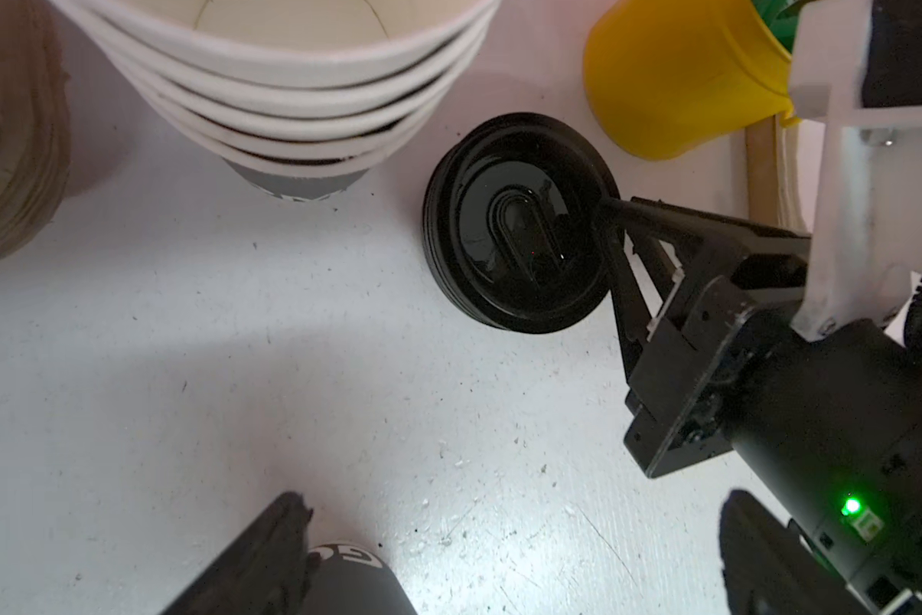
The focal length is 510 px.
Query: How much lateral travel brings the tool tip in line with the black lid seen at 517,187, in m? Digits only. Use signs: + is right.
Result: 0.003
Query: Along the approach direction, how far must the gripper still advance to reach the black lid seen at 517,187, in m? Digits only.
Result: 0.159
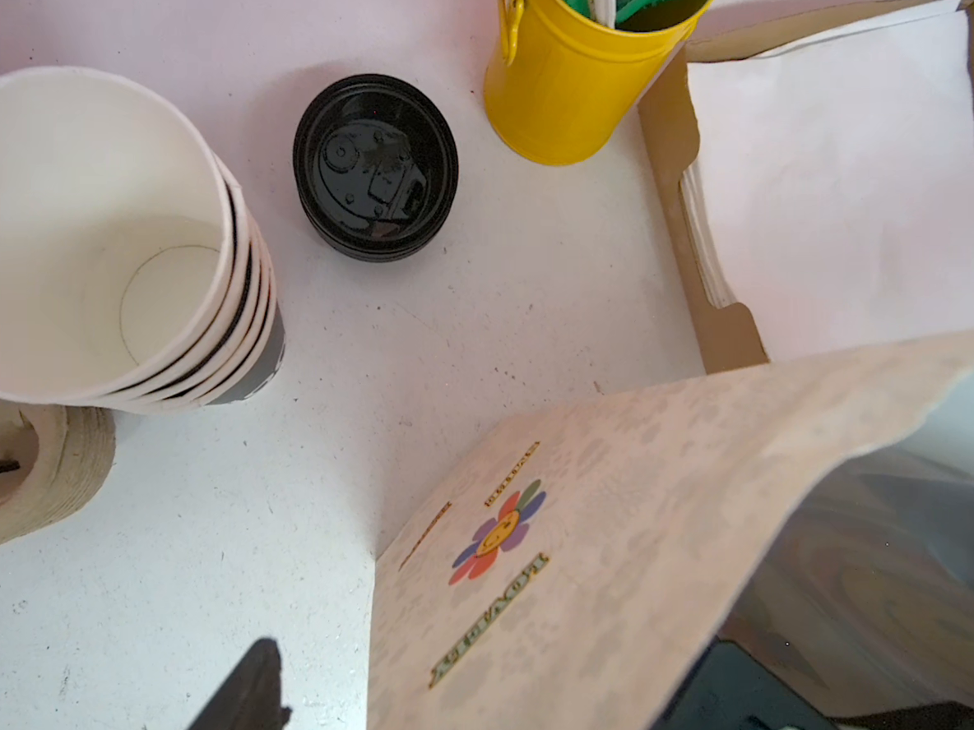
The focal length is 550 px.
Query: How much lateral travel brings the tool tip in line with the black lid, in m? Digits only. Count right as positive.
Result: -0.028
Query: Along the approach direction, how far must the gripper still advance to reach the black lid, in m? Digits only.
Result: 0.272
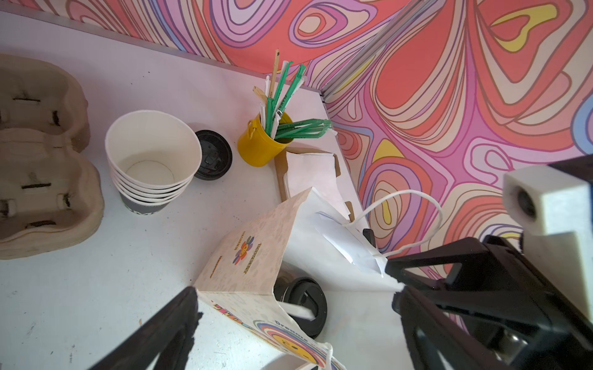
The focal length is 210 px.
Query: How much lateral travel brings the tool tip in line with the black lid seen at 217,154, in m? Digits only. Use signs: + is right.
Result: -0.169
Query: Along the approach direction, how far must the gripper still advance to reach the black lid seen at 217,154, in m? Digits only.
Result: 0.353
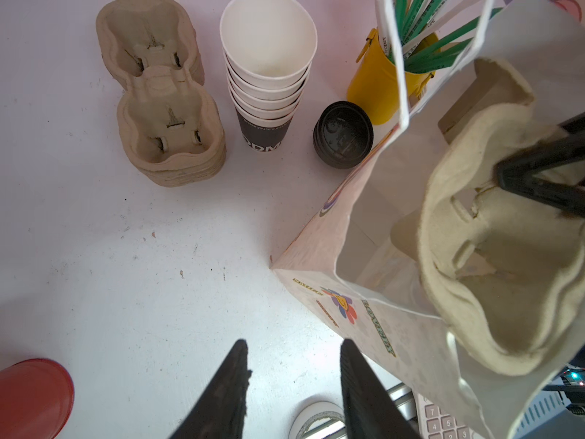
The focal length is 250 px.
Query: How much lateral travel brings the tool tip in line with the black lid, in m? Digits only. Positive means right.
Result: 0.075
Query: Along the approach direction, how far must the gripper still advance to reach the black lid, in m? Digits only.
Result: 0.324
